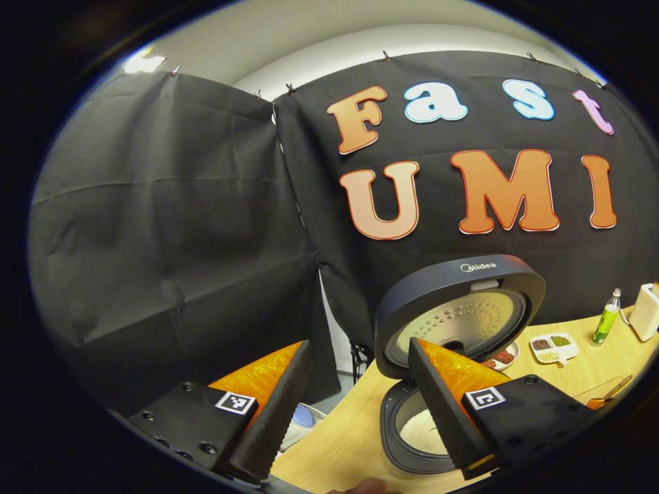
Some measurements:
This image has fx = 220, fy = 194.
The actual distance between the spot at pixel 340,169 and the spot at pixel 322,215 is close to 26 cm.
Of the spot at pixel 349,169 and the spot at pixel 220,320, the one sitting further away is the spot at pixel 349,169.
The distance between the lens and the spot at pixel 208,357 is 51 cm.
